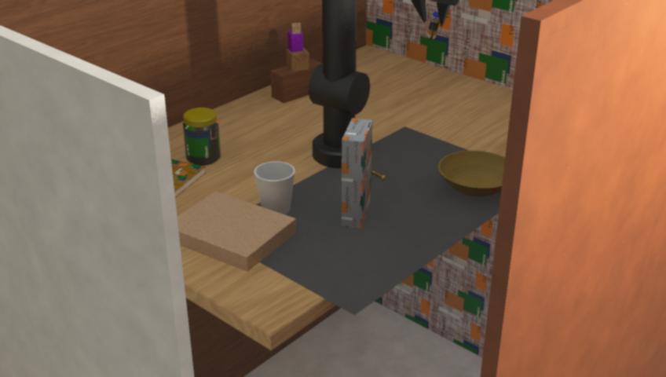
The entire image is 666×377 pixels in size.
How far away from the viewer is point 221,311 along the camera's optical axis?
1.326m

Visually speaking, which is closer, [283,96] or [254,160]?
[254,160]

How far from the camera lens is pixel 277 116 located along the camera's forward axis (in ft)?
6.276

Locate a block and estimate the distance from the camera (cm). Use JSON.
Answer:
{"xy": [298, 60], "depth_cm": 195.7}

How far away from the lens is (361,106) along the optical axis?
1.674m

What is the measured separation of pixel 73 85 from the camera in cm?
102.2

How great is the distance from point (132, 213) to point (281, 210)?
520 millimetres

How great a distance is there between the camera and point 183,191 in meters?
1.625

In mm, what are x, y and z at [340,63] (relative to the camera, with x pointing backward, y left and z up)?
(-1613, -14, 235)

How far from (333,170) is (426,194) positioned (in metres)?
0.198

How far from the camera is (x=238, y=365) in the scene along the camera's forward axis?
2353 millimetres

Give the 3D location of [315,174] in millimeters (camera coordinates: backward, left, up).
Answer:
(-1681, 35, 27)

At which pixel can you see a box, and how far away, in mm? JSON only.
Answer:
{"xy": [233, 230], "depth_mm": 1452}

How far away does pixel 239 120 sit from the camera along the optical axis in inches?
74.62

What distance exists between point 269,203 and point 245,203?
0.043 meters

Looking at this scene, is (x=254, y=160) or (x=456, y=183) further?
(x=254, y=160)

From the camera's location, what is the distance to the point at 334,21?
1.573 metres

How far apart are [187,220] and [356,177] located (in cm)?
30.1

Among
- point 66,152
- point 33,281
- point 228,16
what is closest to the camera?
point 66,152
